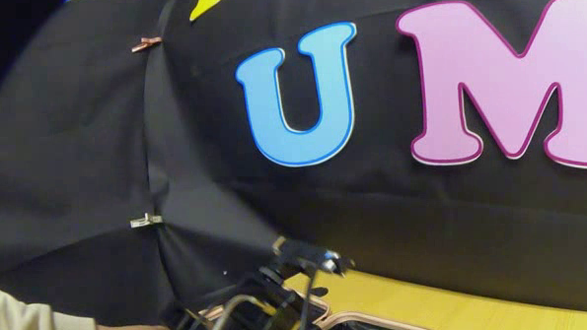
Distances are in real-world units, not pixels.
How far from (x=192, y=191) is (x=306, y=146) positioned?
49.5 centimetres

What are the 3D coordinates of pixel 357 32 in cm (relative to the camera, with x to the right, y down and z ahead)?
(8.5, -27.6, 52.5)

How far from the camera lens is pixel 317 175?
26.24 inches

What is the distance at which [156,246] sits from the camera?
940mm

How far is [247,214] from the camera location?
35.05 inches

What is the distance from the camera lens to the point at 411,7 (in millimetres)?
449

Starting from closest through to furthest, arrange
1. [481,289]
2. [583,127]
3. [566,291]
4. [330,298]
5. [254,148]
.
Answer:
1. [583,127]
2. [566,291]
3. [481,289]
4. [330,298]
5. [254,148]

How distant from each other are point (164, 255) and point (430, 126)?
3.040ft

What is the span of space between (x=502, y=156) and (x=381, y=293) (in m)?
0.437

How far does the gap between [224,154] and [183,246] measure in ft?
1.168

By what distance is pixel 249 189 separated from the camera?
2.831ft

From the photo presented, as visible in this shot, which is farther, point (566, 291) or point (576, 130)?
point (566, 291)

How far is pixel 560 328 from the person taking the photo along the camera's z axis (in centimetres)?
31.2

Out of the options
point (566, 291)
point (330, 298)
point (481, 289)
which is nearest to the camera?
point (566, 291)

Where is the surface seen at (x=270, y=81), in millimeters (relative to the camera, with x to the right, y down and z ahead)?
(-63, -206, 677)

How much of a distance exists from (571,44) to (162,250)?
1.181 m

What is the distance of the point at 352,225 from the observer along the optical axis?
0.645m

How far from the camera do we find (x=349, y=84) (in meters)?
0.552

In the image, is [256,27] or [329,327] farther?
[256,27]

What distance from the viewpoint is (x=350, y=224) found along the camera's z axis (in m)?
0.647

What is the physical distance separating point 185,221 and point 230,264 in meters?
0.207

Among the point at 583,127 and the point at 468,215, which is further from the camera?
the point at 468,215

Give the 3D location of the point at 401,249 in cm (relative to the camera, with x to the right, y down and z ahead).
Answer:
(21.1, 19.1, 57.9)
